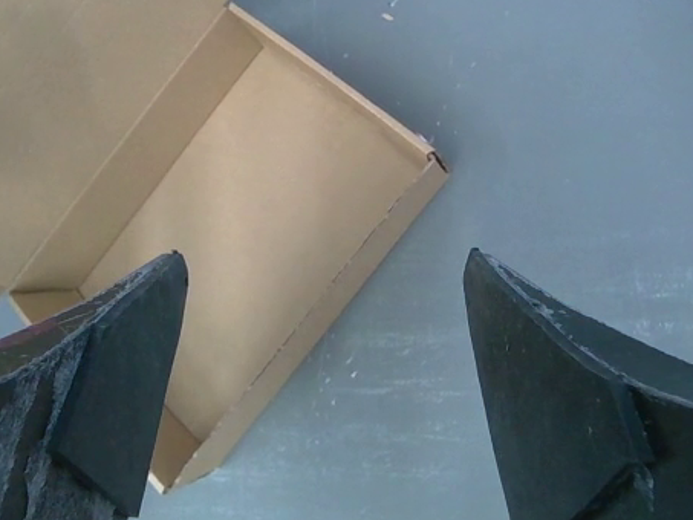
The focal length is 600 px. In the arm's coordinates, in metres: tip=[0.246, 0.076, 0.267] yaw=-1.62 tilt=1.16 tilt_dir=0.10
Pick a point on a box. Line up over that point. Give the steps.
Box: at (69, 117)
Going straight down, the gripper lands at: (457, 312)
Offset right in the image ~ -0.226 m
Offset up in the image ~ 0.121 m
Image right, in the arm's axes = (cos(yaw), sin(yaw)) = (cos(-1.62), sin(-1.62)) = (-0.049, -0.999)
Image up, in the arm's axes = (-sin(yaw), cos(yaw)) = (0.999, -0.049)
Move = offset right * image right + offset up * image up = -0.226 * (-0.049, -0.999) + 0.121 * (0.999, -0.049) = (0.132, 0.220) m
New position = tip + move = (0.246, 0.076) + (0.132, 0.220) = (0.378, 0.296) m
Distance to move = sqrt(0.132**2 + 0.220**2) = 0.257 m
Lined up before the move (within 0.02 m)? 0.257 >= 0.02, so no
